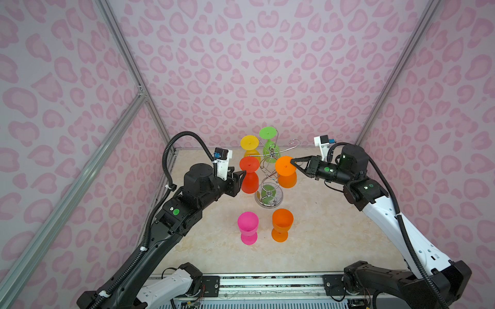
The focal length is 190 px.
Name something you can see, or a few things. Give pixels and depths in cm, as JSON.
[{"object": "pink wine glass", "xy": [248, 222], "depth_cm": 82.7}]
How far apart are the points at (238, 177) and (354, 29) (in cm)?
76.8
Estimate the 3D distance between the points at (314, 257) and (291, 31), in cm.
95.0
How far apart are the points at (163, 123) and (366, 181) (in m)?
1.050
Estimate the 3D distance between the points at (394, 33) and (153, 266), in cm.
115.6
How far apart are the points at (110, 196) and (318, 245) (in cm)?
88.7
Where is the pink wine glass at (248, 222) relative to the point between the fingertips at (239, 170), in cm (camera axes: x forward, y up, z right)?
16.3, -22.8, 2.4
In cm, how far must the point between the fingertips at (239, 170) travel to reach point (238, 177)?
8.3
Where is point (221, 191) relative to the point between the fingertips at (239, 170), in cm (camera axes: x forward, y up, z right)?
-10.9, -5.8, -4.3
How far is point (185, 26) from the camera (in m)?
0.770
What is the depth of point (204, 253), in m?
0.833
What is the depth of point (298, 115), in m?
1.090
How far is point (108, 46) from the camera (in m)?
0.745
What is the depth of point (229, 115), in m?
1.079
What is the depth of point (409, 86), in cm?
84.0
